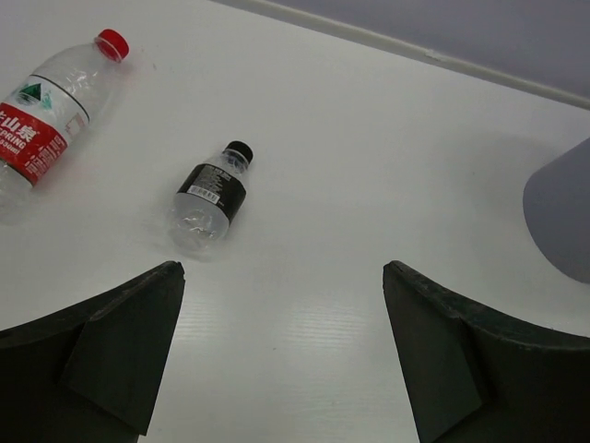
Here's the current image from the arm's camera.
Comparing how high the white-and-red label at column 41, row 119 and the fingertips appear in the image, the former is higher.
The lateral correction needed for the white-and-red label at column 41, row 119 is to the left.
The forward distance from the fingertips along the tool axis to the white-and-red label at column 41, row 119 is 0.201 meters.
